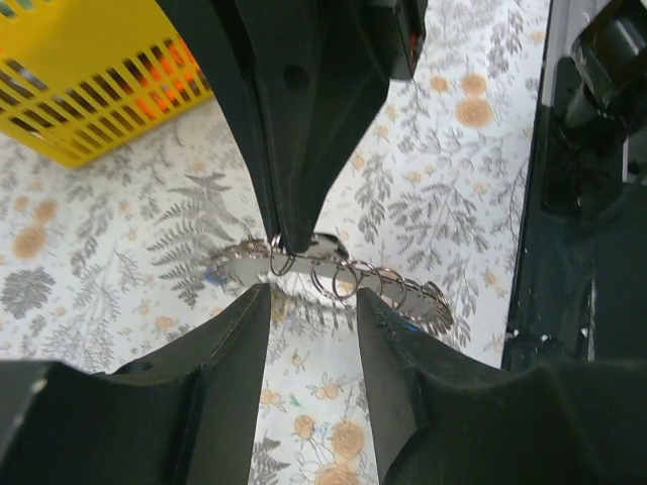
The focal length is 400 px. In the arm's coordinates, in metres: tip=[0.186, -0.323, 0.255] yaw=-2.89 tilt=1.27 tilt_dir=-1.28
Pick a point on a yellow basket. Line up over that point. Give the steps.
Yellow basket: pixel (97, 71)
Spot straight below the gripper: (341, 362)
Error right in the picture ≈ -0.225 m
Error up in the picture ≈ 0.259 m
Picture right, in the arm's axes = (cos(yaw), sin(yaw)) = (cos(-2.89), sin(-2.89)) = (-0.969, -0.249)
Picture up, in the arm's axes = (-sin(yaw), cos(yaw)) = (0.249, -0.969)
Move = error right * picture right + error up * picture up = -0.225 * (-0.969, -0.249) + 0.259 * (0.249, -0.969) = (0.283, -0.195) m
Target = tip + move = (0.186, -0.323) + (0.283, -0.195) = (0.469, -0.518) m
Length of the move = sqrt(0.283^2 + (-0.195)^2) = 0.344 m
Lined up to begin with (within 0.02 m)? 0.344 >= 0.02, so no
